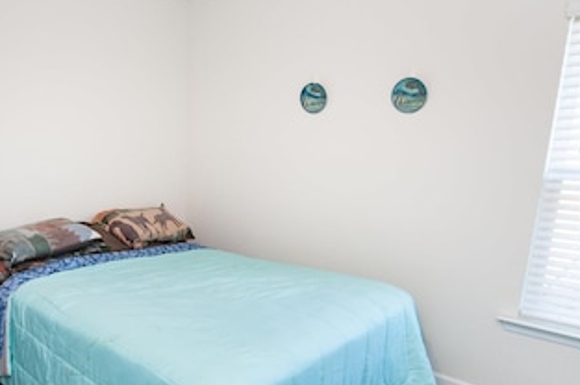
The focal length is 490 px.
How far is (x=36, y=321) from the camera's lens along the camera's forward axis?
196 centimetres

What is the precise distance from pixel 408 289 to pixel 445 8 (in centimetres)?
146

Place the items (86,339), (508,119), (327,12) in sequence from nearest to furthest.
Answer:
(86,339)
(508,119)
(327,12)

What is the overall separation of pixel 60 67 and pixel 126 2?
28.2 inches

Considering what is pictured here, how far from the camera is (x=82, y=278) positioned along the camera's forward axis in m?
2.29

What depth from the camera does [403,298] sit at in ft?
8.07

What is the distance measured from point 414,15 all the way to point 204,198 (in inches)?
73.1

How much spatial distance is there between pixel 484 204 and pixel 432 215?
250mm

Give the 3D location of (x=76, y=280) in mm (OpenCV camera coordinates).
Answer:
(-1065, 437, 2248)

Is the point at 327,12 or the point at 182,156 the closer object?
the point at 327,12

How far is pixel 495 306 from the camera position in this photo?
2.71 m

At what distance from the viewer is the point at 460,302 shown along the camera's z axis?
280 centimetres

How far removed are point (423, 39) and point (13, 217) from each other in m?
2.51

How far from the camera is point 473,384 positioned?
2.78 meters

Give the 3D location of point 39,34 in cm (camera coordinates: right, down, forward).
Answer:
(-153, -97, 284)

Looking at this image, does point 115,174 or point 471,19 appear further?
point 115,174

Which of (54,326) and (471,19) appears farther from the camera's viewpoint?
(471,19)

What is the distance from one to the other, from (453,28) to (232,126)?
59.1 inches

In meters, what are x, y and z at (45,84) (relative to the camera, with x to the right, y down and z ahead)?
(-1.53, -0.69, 2.89)

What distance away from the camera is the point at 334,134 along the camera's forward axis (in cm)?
315

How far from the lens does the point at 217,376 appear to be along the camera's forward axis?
4.85 feet

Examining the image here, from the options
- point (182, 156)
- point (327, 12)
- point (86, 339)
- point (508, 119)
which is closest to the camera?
point (86, 339)

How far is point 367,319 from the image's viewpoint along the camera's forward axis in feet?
7.05
